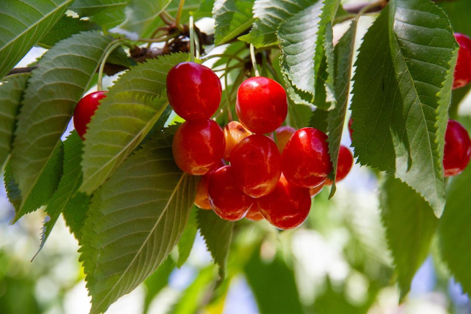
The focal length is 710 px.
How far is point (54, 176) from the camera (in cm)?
26.3
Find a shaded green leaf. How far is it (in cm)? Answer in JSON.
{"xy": [406, 228], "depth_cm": 35.4}
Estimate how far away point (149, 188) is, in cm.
25.4
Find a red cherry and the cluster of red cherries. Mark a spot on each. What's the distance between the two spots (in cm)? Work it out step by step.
Red cherry: pixel (256, 165), depth ≈ 25.2 cm
Cluster of red cherries: pixel (248, 150), depth ≈ 25.5 cm
Difference in the image plane ≈ 0.6 cm
Depth difference = 25.5 − 25.2 = 0.3 cm
Straight-line distance = √(difference in the image plane² + depth difference²) = √(0.6² + 0.3²) = 0.7 cm
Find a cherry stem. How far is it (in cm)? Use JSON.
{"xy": [254, 60], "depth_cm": 27.4}
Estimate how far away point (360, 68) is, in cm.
27.0
